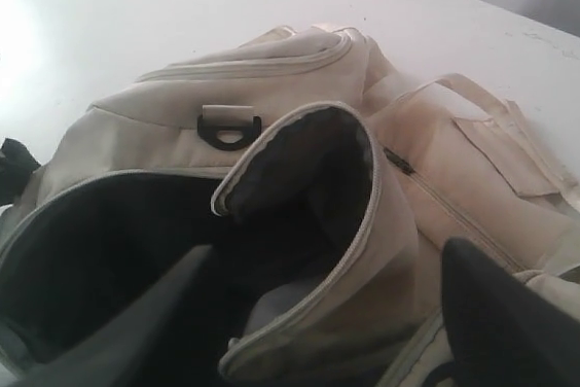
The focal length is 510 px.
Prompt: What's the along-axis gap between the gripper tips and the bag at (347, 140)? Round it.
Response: Around 20 centimeters to go.

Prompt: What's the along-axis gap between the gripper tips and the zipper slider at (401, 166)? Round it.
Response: Around 35 centimeters to go.

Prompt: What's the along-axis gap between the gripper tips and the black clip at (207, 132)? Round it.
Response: Around 26 centimeters to go.

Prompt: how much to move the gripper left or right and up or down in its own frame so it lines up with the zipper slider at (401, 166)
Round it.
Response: Move 8 centimeters right and 11 centimeters down.

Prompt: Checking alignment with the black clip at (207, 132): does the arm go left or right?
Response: Going by the photo, left.

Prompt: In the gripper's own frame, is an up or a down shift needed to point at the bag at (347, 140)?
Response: The gripper should go down.

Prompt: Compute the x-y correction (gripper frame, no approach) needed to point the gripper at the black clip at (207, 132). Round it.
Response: Go 8 centimeters left and 5 centimeters down.

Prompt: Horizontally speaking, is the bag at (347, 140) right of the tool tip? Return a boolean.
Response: true

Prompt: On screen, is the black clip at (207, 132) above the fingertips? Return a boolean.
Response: True.

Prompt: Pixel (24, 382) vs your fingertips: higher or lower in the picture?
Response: In the picture, pixel (24, 382) appears lower than the fingertips.

